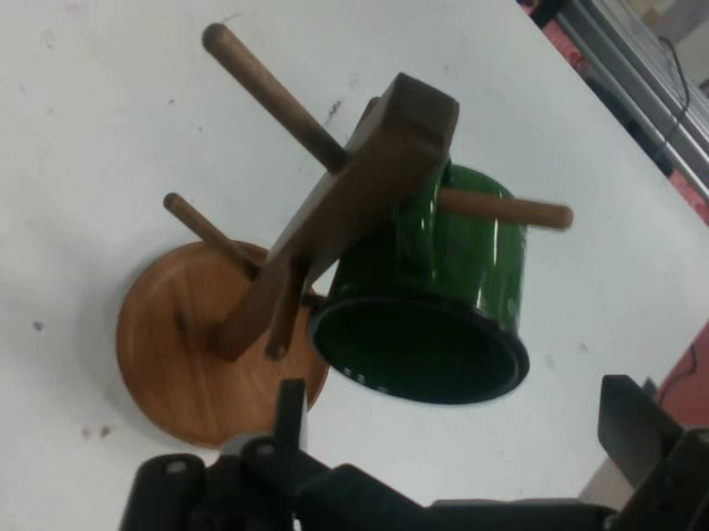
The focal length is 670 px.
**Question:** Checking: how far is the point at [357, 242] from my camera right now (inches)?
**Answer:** 10.5 in.

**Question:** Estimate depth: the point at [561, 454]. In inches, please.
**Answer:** 21.7 in.

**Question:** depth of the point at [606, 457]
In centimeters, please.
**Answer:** 56.5 cm.

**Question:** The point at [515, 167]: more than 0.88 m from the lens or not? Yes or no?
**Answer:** No.

